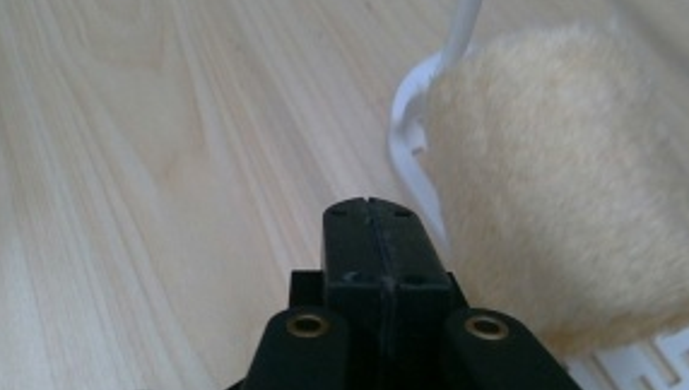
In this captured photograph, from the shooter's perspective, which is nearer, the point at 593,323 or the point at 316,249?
the point at 593,323

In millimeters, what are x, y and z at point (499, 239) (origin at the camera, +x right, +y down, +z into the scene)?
(39, 11, 134)

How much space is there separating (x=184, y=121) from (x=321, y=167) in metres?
0.056

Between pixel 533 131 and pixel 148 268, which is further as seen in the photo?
pixel 148 268

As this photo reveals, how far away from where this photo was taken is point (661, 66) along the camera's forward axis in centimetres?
21.9

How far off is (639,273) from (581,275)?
0.037 feet

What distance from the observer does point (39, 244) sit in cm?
17.0

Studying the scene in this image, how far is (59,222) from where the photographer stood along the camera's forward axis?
0.571 ft

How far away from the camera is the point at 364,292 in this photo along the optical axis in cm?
7.6

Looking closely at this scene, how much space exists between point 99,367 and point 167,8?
15.1 centimetres

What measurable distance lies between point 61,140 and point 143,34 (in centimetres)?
5.8

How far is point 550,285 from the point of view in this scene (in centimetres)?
12.5

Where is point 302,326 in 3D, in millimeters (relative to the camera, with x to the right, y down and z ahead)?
(-6, 18, 72)

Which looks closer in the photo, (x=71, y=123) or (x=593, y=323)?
(x=593, y=323)

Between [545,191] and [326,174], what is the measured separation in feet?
0.267

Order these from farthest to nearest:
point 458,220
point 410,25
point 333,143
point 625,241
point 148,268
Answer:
1. point 410,25
2. point 333,143
3. point 148,268
4. point 458,220
5. point 625,241

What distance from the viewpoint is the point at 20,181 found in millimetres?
181

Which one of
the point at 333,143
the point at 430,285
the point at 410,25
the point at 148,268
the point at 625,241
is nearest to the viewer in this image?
the point at 430,285

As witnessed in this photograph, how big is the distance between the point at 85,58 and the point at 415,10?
0.140 meters

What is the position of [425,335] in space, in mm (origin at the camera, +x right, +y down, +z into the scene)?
(11, 20, 76)

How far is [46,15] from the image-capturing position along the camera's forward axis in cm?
22.1

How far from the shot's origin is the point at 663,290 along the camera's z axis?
0.371 ft

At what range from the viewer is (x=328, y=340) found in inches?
2.65
